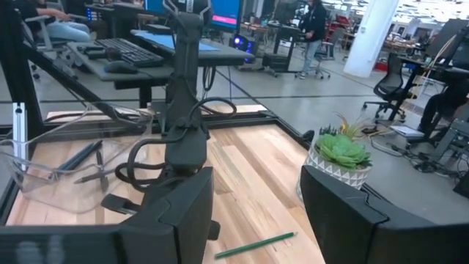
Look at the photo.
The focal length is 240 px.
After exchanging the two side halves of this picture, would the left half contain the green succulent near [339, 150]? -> yes
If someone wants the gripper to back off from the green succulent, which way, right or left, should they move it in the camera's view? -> left
